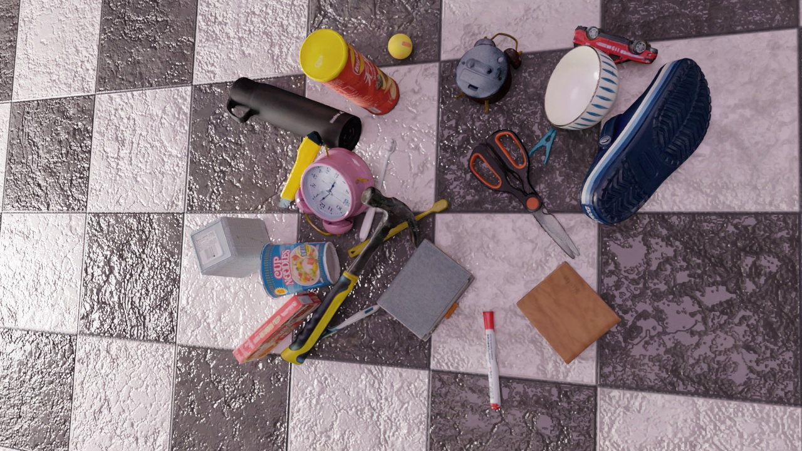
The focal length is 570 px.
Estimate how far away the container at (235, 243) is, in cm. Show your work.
Edges: (191, 241), (270, 241)
True size across the view ≈ 13.6 cm
Size in the image = 270 − 191 = 79 px
Depth = focal length × true size ÷ size in the image = 570 × 13.6 ÷ 79 = 98.1 cm
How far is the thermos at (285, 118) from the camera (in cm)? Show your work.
Edges: (228, 96), (361, 133)
True size across the view ≈ 23.8 cm
Size in the image = √((361 − 228)² + (133 − 96)²) = 138 px
Depth = focal length × true size ÷ size in the image = 570 × 23.8 ÷ 138 = 98.3 cm
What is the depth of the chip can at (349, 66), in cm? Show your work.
Edges: (305, 39), (390, 111)
True size across the view ≈ 16.9 cm
Size in the image = √((390 − 305)² + (111 − 39)²) = 111 px
Depth = focal length × true size ÷ size in the image = 570 × 16.9 ÷ 111 = 86.8 cm
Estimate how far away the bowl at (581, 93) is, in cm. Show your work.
Edges: (581, 45), (581, 129)
True size across the view ≈ 11.9 cm
Size in the image = 129 − 45 = 84 px
Depth = focal length × true size ÷ size in the image = 570 × 11.9 ÷ 84 = 80.8 cm
